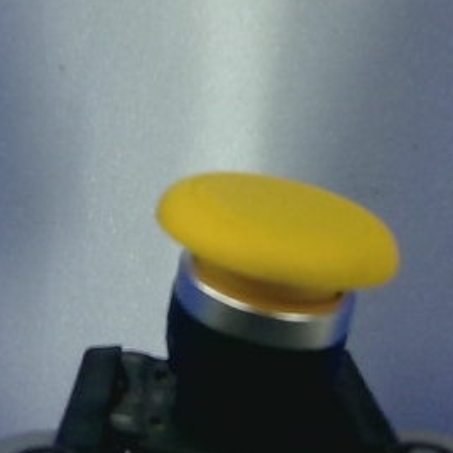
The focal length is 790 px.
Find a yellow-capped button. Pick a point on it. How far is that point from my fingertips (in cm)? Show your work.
Where the fingertips would meet: pixel (215, 396), depth ~ 16.0 cm
Yellow-capped button: pixel (279, 244), depth ~ 13.3 cm
Ahead = object depth - fingertip depth = 13.3 - 16.0 = -2.7 cm
Right of the fingertips ~ 0.9 cm
Down from the fingertips ~ -3.5 cm
Distance = sqrt(ahead**2 + right**2 + down**2) = sqrt((-2.7)**2 + 0.9**2 + (-3.5)**2) = 4.5 cm
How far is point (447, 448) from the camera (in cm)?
11.5
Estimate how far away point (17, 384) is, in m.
0.23
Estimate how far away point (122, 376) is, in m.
0.15
